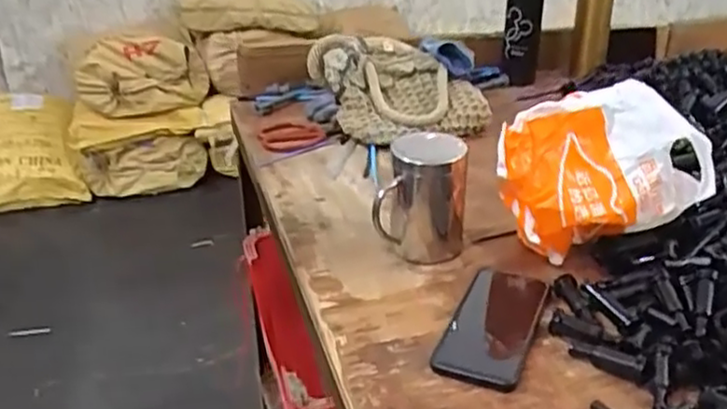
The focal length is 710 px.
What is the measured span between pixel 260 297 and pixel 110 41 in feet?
3.956

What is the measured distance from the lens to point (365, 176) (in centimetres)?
91.5

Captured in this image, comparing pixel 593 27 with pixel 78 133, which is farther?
pixel 78 133

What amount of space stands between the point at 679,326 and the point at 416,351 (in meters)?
0.232

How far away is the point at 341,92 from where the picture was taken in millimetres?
1022

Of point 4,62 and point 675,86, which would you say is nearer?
point 675,86

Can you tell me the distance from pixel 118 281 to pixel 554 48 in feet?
4.226

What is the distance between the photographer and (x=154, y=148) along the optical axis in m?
2.293

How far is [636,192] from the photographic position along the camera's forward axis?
0.666 m

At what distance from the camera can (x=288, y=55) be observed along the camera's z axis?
1089 millimetres

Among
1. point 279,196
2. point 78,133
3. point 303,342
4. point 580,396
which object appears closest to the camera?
point 580,396

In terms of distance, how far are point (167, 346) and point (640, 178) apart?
4.447ft

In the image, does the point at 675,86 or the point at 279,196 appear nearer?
the point at 279,196

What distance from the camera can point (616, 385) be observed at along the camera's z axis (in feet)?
1.878

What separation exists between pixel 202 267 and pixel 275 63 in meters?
1.015

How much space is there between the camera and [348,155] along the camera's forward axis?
95.5cm

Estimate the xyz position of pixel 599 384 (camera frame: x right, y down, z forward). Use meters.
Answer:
(0.194, 0.148, 0.575)

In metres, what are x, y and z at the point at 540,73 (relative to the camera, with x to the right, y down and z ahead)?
(0.315, -0.233, 1.239)

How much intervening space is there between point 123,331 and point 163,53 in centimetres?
84.8

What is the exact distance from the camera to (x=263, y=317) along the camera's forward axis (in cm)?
118.2

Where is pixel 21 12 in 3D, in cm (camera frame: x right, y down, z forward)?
(-109.3, -61.7, 235.1)

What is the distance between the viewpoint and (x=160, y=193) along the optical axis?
2319 mm

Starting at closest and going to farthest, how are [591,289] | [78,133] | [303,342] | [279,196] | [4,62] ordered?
[591,289]
[279,196]
[303,342]
[78,133]
[4,62]
